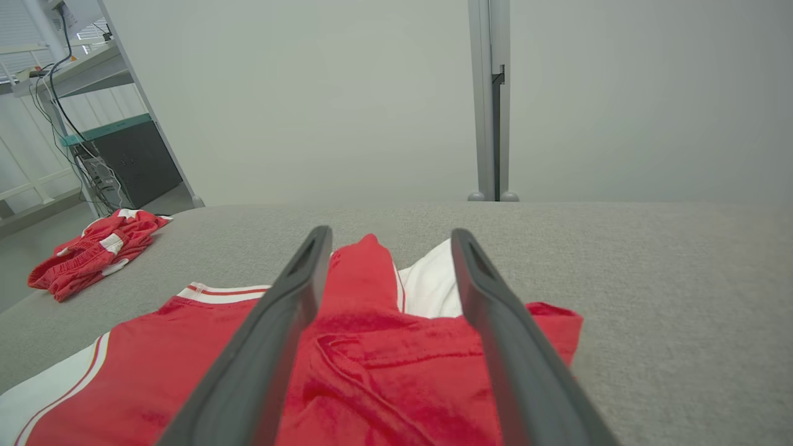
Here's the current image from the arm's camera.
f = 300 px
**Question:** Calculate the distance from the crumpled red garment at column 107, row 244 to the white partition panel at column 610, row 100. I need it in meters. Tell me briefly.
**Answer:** My estimate is 0.797 m.

